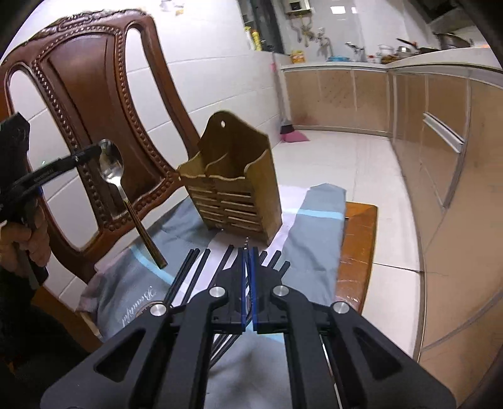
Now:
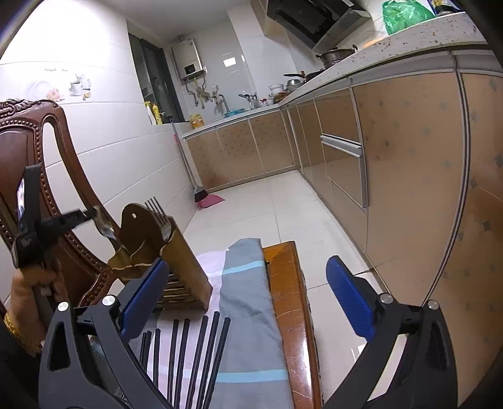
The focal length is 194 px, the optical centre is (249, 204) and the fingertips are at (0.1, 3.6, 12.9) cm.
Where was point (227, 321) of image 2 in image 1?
[286, 266]
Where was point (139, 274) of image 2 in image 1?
[211, 187]
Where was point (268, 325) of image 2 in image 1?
[327, 288]
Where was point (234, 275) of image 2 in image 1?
[310, 219]
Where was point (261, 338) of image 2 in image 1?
[315, 300]
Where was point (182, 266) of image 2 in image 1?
[262, 191]
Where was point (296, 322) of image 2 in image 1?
[352, 295]
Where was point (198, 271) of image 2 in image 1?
[275, 202]
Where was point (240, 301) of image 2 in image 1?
[307, 249]
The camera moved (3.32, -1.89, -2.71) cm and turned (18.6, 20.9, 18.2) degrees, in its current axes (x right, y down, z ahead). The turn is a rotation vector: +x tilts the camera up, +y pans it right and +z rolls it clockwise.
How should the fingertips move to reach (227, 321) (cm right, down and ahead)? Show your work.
Match in image 1: (286, 266)
Lens distortion: too large to triangulate
Estimated depth ≈ 25.4 cm
Right of the camera ≈ -3.3 cm
Down from the camera ≈ 17.6 cm
Offset = (right, down, depth) - fingertips = (-3.3, 17.6, 25.4) - (0.1, 3.6, 12.9) = (-3.4, 14.0, 12.5) cm
Between the fingers? no
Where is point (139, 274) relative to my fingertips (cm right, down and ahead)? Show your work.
Match in image 1: (211, 187)
Lens distortion: too large to triangulate
Estimated depth ≈ 25.5 cm
Right of the camera ≈ -17.1 cm
Down from the camera ≈ 10.9 cm
Offset = (right, down, depth) - fingertips = (-17.1, 10.9, 25.5) - (0.1, 3.6, 12.9) = (-17.2, 7.3, 12.6) cm
Between the fingers? no
